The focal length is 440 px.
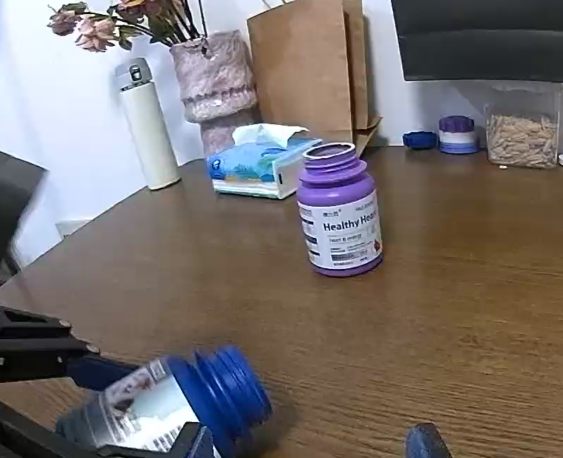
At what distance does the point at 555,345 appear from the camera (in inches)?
8.86

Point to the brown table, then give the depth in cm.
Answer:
(528, 297), 27.4 cm

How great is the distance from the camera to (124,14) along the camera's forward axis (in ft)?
2.00

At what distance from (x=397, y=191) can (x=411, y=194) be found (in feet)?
0.06

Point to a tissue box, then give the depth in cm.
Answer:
[260, 170], 54.0 cm

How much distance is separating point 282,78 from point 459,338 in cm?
53.3

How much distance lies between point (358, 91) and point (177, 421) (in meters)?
0.56

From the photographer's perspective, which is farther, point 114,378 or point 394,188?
point 394,188

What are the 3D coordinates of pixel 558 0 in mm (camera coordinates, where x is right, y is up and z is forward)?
(294, 276, 365)

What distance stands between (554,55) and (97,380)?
528mm

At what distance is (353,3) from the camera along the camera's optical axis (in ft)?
1.92

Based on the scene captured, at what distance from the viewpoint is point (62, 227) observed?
1.38m

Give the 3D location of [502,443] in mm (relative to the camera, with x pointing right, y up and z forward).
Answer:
(110, -102, 175)

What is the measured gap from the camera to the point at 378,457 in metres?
0.19

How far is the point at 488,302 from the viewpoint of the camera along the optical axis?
11.02 inches

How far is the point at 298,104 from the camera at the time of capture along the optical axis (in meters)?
0.66

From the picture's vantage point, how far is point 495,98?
1.681 ft

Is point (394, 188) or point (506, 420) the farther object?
point (394, 188)

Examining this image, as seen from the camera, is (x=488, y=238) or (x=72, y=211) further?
(x=72, y=211)

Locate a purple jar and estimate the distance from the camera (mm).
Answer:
[341,219], 326 mm
